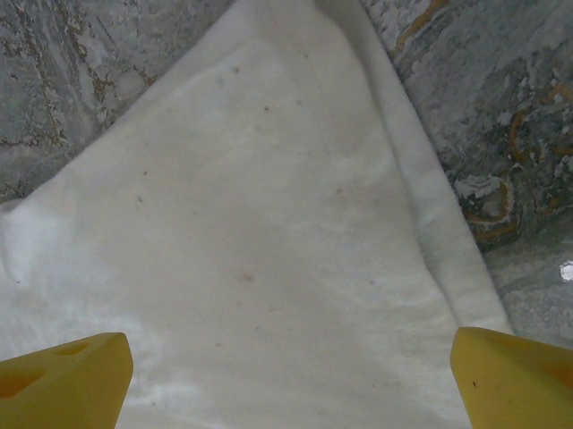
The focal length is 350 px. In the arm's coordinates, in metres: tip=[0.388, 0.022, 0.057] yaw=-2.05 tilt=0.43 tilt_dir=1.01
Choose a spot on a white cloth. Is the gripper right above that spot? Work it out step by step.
White cloth: pixel (263, 225)
Where the gripper would land: (339, 267)
Offset right in the image ≈ -0.030 m
Offset up in the image ≈ 0.013 m
Image right, in the arm's axes = (cos(yaw), sin(yaw)) = (cos(-2.05), sin(-2.05)) = (-0.461, -0.887)
Image up, in the arm's axes = (-sin(yaw), cos(yaw)) = (0.887, -0.461)
Move = offset right × image right + offset up × image up = -0.030 × (-0.461, -0.887) + 0.013 × (0.887, -0.461) = (0.025, 0.021) m
New position = tip + move = (0.388, 0.022) + (0.025, 0.021) = (0.413, 0.043) m
Distance to move = √(0.025² + 0.021²) = 0.033 m
Lined up (within 0.02 m)? 0.033 ≥ 0.02, so no
